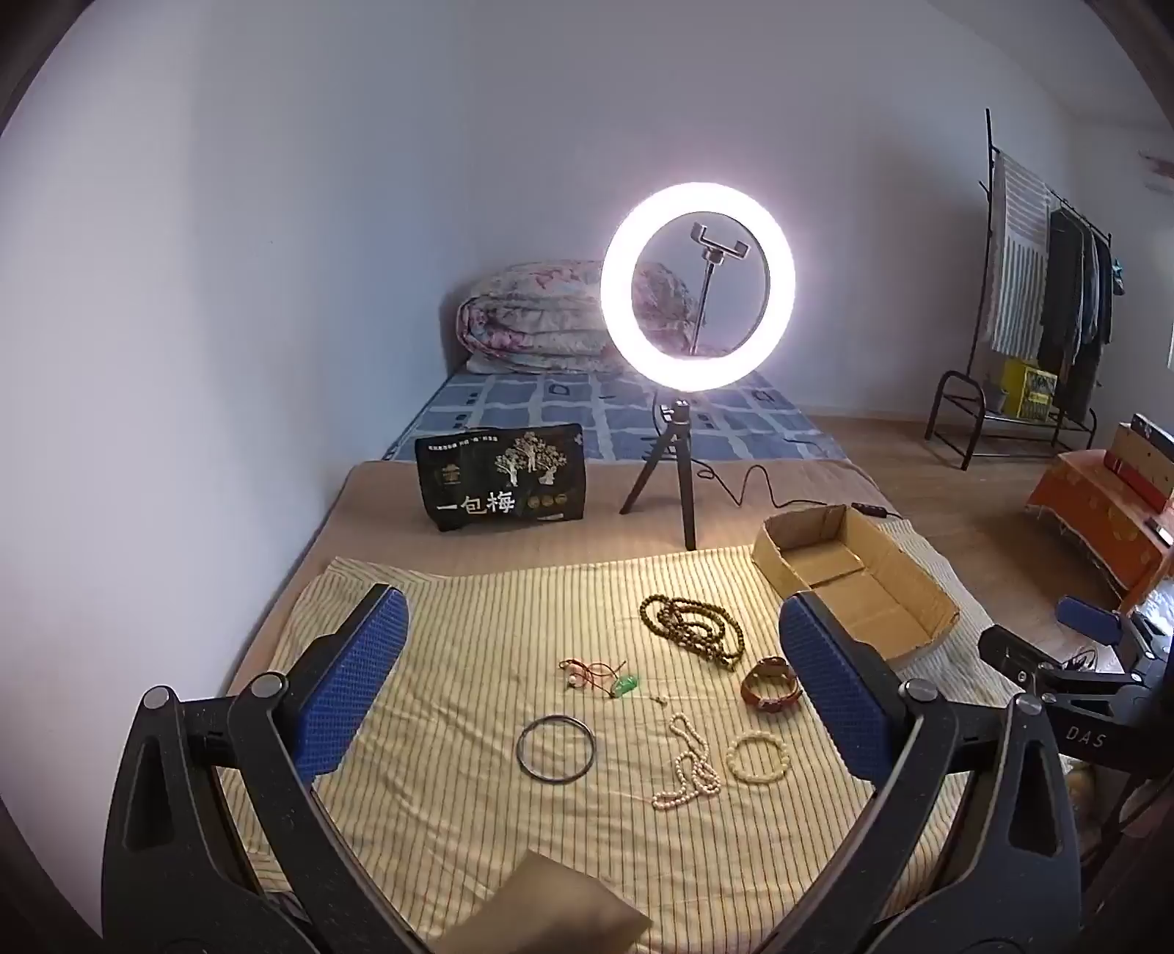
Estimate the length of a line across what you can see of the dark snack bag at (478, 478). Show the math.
Actual size ≈ 23.2 cm
Edge pixels: (420, 483), (584, 469)
Size in pixels = √((584 − 420)² + (483 − 469)²) = 165 px
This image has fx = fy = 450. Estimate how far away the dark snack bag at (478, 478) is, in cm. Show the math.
Depth = focal length × actual size / size in pixels = 450 × 23.2 / 165 = 63.3 cm
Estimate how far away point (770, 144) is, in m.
1.401
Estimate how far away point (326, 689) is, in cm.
7.0
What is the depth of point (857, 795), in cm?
27.2
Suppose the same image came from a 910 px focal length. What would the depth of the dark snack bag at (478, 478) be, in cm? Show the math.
Depth = focal length × actual size / size in pixels = 910 × 23.2 / 165 = 128.0 cm
